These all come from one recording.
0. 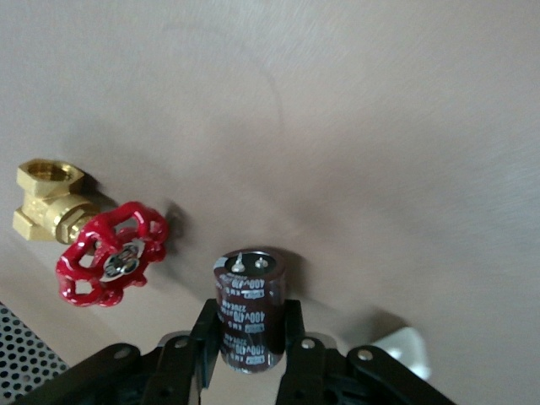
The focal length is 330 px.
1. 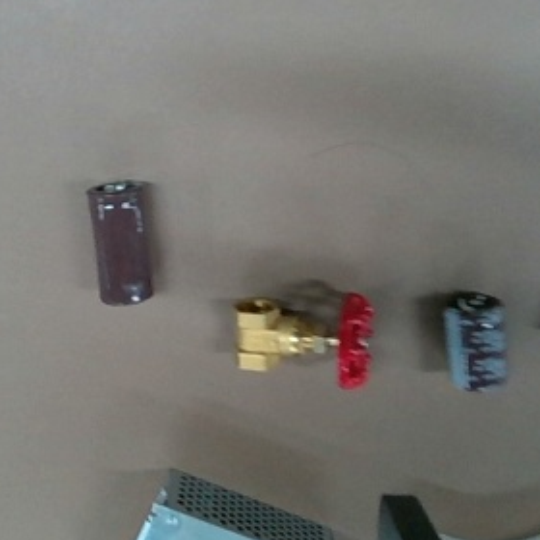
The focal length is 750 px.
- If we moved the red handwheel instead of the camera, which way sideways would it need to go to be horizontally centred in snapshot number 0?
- right
